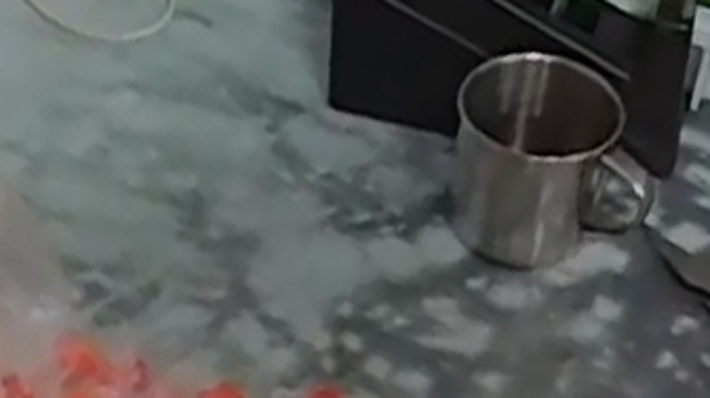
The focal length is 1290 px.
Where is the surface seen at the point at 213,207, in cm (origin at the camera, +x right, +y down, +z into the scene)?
(-7.5, 0.5, 69.6)

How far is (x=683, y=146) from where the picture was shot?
74.8cm

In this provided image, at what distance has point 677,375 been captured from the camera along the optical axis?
24.04 inches

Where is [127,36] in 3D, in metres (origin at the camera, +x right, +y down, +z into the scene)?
(-0.139, -0.099, 0.810)

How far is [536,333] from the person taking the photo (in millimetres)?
628

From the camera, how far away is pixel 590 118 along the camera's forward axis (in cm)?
65.8

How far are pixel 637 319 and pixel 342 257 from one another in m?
0.152

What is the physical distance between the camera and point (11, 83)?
0.762 meters

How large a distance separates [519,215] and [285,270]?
0.123 metres

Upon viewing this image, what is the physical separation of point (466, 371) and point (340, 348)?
6.1 cm

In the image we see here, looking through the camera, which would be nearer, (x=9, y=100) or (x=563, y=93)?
(x=563, y=93)

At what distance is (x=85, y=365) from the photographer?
58.0 cm

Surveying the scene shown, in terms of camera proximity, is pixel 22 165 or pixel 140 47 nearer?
pixel 22 165

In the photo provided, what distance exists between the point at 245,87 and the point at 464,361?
0.800ft

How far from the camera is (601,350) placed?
2.045 feet

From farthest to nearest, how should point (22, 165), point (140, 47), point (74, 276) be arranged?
point (140, 47) → point (22, 165) → point (74, 276)

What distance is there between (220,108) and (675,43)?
263mm

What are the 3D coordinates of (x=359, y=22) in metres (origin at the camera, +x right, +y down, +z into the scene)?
(0.003, -0.097, 0.712)

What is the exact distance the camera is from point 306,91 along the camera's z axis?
2.511 ft

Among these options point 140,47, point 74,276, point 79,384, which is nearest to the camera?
point 79,384

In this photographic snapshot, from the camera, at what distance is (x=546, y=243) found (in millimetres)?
665

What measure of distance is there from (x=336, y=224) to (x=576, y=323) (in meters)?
0.138
